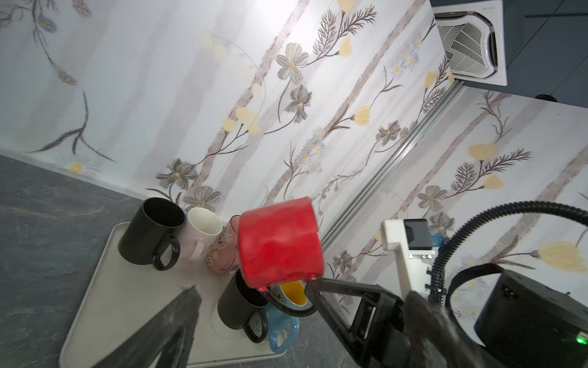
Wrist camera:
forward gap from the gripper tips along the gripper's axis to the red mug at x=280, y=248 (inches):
3.8
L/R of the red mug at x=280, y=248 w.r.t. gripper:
left
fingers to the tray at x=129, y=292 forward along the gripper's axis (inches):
7.0
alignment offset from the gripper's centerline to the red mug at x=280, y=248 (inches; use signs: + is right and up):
(-0.7, -2.4)
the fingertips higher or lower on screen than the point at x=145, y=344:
higher
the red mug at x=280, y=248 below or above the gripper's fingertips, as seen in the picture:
above
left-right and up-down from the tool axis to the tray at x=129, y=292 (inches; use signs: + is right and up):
(-11.5, -9.0)
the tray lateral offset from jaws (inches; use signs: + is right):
-11.5
